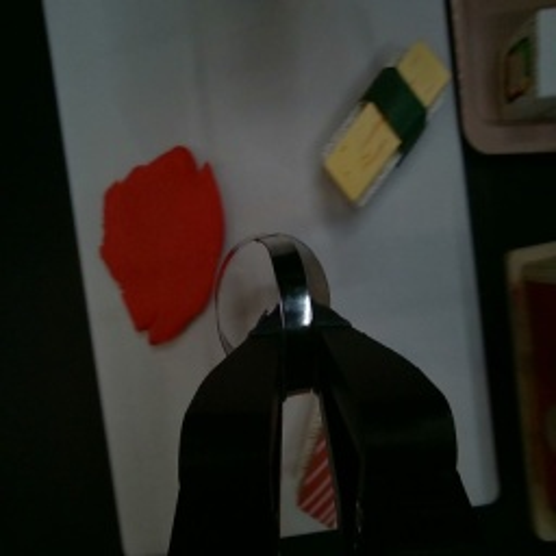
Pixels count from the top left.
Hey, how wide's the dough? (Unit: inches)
3.4
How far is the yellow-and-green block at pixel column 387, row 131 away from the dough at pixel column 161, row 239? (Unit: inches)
6.2
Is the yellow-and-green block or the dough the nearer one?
yellow-and-green block
